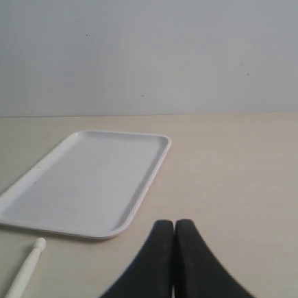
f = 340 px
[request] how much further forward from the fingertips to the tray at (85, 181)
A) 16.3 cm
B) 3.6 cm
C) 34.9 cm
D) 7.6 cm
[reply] C
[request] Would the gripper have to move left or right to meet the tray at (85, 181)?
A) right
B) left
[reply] B
